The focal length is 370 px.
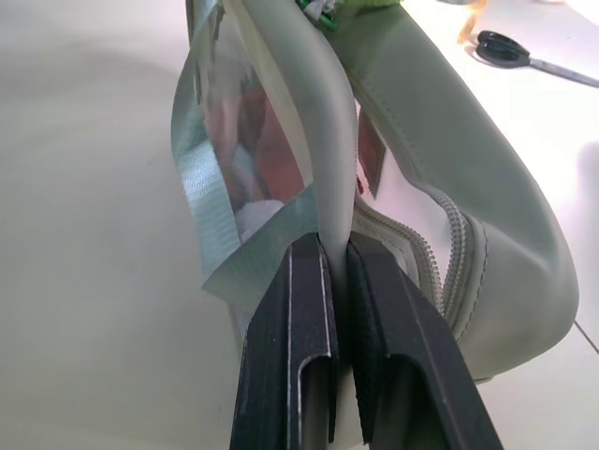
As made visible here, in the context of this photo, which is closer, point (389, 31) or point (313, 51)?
point (313, 51)

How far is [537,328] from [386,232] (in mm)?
48

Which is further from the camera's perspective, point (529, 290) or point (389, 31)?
point (389, 31)

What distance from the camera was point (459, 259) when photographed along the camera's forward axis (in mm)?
95

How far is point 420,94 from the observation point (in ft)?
0.451

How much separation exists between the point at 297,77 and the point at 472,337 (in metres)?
0.084

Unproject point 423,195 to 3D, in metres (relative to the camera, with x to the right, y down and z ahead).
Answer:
(0.041, -0.009, 0.118)

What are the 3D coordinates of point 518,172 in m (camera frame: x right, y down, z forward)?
(0.071, -0.017, 0.116)

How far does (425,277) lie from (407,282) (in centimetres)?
2.8

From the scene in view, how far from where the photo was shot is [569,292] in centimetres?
10.2

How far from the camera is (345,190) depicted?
91mm

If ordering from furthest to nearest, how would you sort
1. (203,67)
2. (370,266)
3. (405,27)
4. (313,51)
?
1. (203,67)
2. (405,27)
3. (313,51)
4. (370,266)

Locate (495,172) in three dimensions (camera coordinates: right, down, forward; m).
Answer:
(0.065, -0.017, 0.118)

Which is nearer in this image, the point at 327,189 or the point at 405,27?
the point at 327,189

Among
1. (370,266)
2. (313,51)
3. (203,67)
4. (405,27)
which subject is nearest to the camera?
(370,266)

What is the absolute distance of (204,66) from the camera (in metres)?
0.198

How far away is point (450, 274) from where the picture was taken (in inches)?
3.76

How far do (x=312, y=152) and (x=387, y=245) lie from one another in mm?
31

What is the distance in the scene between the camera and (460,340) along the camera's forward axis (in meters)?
0.091

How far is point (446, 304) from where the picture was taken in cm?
9.3

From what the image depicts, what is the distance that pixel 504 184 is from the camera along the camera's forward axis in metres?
0.115

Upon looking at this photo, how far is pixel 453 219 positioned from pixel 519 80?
1.402 feet
